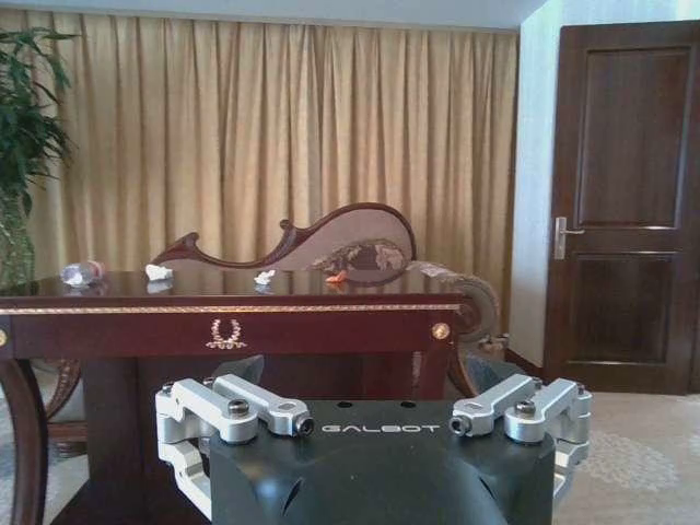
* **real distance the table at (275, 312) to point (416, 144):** 2.49 m
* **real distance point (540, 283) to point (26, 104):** 3.11 m
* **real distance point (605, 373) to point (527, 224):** 0.99 m
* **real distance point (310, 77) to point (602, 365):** 2.67 m
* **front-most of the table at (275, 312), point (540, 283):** the table at (275, 312)
